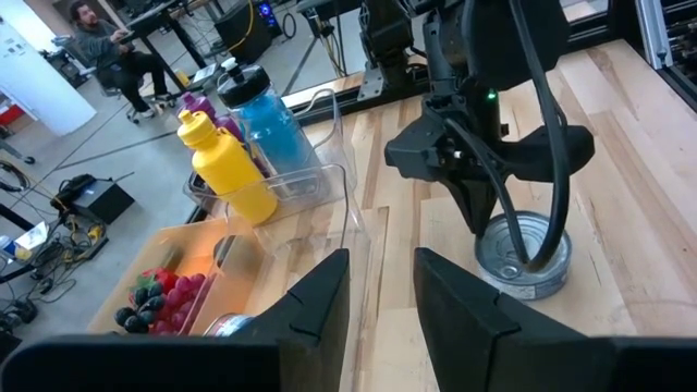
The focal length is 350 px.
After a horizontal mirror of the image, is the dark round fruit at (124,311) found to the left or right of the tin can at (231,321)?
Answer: right
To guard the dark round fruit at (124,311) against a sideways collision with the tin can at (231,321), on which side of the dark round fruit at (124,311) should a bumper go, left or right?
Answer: right
